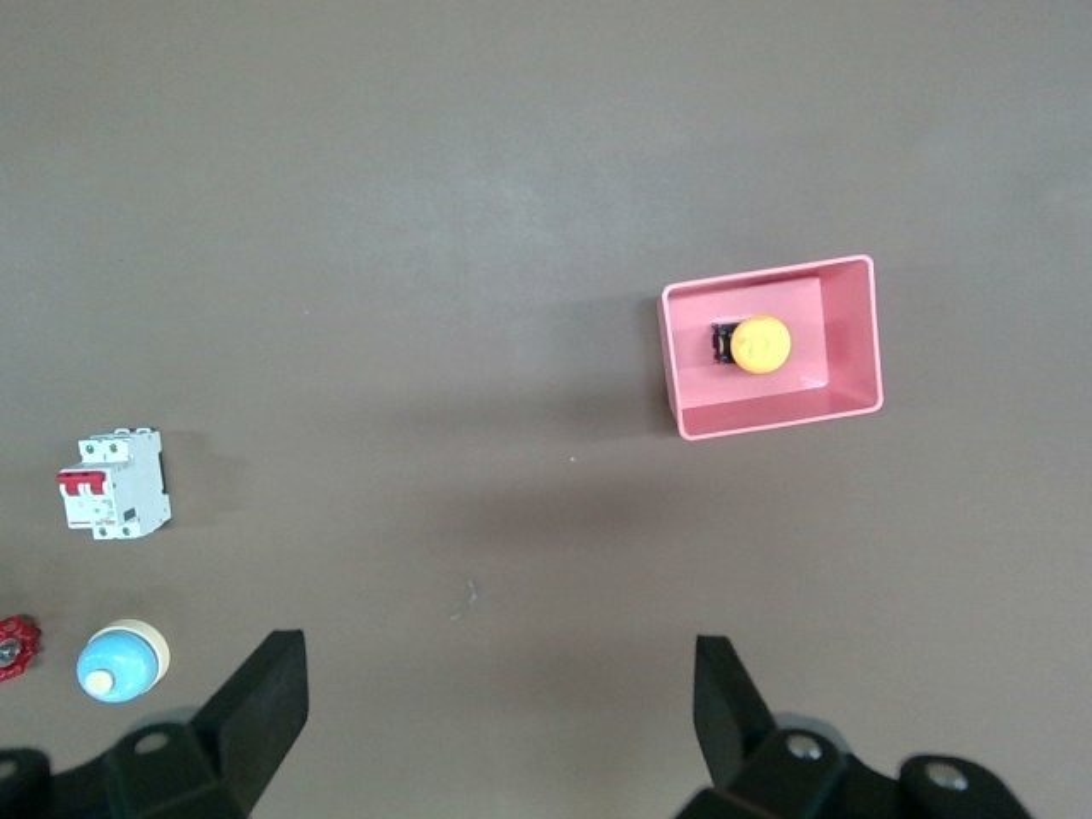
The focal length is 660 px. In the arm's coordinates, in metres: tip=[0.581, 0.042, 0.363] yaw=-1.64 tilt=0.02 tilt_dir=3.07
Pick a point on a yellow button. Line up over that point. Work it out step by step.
Yellow button: at (760, 340)
Spot straight below the gripper: (532, 424)
Error right in the image: about 0.153 m
Error up in the image: about 0.068 m
Image right, in the arm's axes = (cos(yaw), sin(yaw)) = (cos(-1.64), sin(-1.64)) = (-0.069, -0.998)
Image up, in the arm's axes = (-sin(yaw), cos(yaw)) = (0.998, -0.069)
Move = error right * image right + error up * image up = 0.153 * (-0.069, -0.998) + 0.068 * (0.998, -0.069) = (0.057, -0.157) m
New position = tip + move = (0.581, 0.042) + (0.057, -0.157) = (0.638, -0.115) m
Distance to move = sqrt(0.057^2 + (-0.157)^2) = 0.167 m
Lined up before the move (within 0.02 m)? 0.167 >= 0.02, so no
